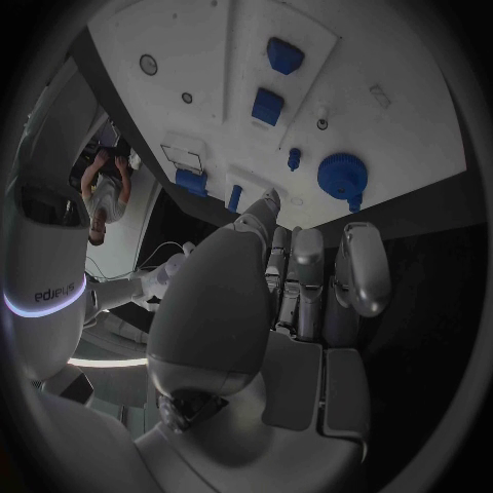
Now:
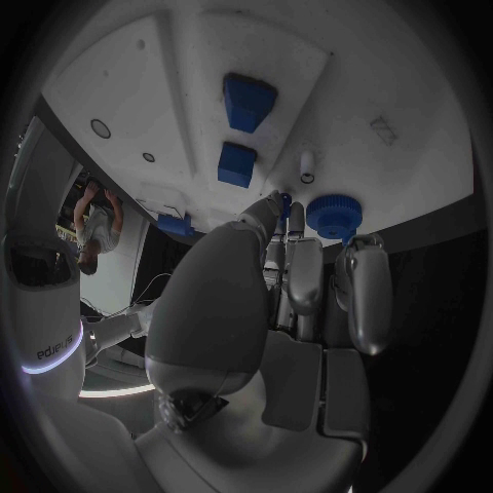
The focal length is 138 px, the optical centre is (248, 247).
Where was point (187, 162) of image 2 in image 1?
[222, 106]
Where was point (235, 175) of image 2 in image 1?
[267, 111]
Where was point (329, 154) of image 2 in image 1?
[339, 112]
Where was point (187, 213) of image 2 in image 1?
[205, 170]
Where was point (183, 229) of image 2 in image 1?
[199, 187]
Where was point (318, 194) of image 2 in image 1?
[330, 150]
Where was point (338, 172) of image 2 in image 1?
[346, 129]
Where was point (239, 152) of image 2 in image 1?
[270, 98]
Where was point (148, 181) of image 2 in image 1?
[175, 129]
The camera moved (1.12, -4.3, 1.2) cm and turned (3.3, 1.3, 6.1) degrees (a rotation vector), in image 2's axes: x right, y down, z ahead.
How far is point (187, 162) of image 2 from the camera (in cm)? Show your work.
Same point in image 1: (222, 106)
Lens distortion: too large to triangulate
Depth ≈ 9.7 cm
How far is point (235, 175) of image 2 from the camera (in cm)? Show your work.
Same point in image 1: (267, 111)
Lens distortion: too large to triangulate
Depth ≈ 7.6 cm
